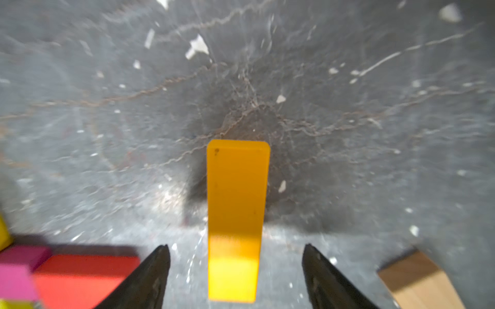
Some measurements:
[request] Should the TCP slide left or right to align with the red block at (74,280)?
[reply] left
